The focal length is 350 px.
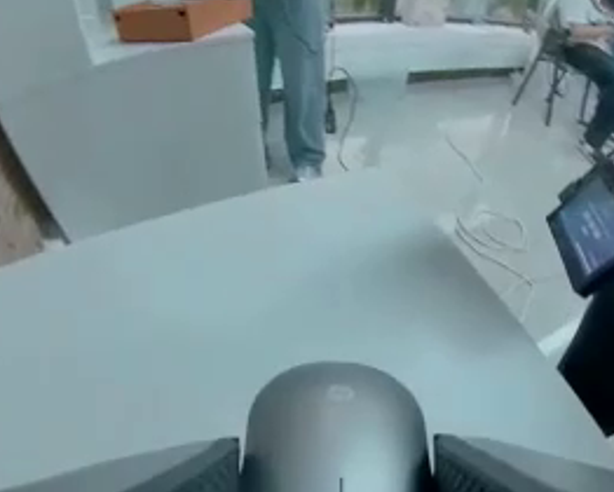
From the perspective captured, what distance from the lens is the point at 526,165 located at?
169.8 centimetres

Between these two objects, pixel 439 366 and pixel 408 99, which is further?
pixel 408 99

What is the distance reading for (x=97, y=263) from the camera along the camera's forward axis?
29.1cm

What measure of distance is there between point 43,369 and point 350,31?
2492 mm

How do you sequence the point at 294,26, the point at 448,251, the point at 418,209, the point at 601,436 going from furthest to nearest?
the point at 294,26 > the point at 418,209 > the point at 448,251 > the point at 601,436

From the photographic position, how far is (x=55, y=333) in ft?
0.793

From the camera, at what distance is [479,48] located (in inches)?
93.64

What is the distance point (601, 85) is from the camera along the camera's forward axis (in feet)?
5.187

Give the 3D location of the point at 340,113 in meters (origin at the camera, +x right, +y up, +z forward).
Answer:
(0.202, 0.823, 2.121)

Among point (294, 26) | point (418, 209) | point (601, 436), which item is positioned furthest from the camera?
point (294, 26)

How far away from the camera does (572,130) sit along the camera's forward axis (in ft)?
6.522

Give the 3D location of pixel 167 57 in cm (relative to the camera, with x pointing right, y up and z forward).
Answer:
(-31.4, 42.2, 72.6)

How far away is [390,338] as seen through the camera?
24.0 cm

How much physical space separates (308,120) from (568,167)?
1.488 metres

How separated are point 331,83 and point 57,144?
1.906 m

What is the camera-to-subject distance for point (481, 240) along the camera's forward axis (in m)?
1.338

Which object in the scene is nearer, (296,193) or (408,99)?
(296,193)

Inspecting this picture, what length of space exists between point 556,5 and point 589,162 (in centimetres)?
100.7

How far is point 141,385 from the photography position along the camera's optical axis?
216 mm

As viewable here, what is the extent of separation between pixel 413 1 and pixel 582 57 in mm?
1210

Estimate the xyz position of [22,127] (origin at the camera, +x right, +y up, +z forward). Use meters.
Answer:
(-0.646, 0.275, 0.679)

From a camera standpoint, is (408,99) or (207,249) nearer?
(207,249)

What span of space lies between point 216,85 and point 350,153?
1.086m
